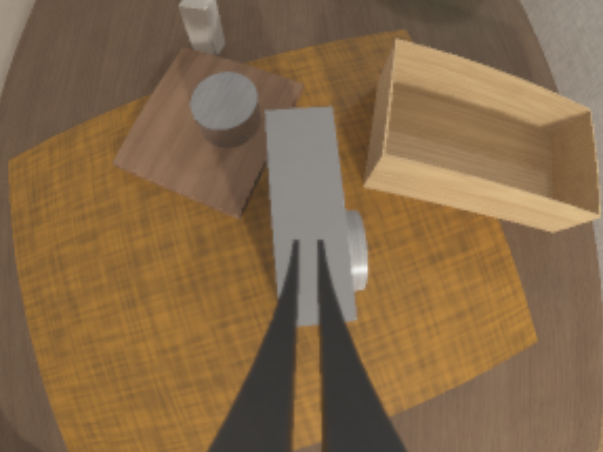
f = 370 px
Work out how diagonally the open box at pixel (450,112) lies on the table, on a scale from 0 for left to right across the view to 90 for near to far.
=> 11 deg
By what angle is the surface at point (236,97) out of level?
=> 0 deg
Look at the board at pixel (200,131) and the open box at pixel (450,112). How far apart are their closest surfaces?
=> 0.061 m
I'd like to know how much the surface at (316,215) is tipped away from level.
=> 0 deg
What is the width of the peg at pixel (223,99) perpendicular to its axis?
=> 0.048 m
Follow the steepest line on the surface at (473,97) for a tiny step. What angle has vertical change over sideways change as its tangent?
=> 89 deg
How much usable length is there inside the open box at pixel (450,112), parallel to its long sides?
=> 0.178 m
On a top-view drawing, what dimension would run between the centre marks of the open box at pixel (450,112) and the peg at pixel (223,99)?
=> 0.203 m
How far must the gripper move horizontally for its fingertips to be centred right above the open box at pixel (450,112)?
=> 0.176 m
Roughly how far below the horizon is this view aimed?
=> 78 deg
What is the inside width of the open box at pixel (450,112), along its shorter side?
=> 0.094 m
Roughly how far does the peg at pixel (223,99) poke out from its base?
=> 0.031 m
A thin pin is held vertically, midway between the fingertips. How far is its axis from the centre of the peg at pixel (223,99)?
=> 0.132 m
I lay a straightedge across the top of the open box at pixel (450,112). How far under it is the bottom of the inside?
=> 0.061 m
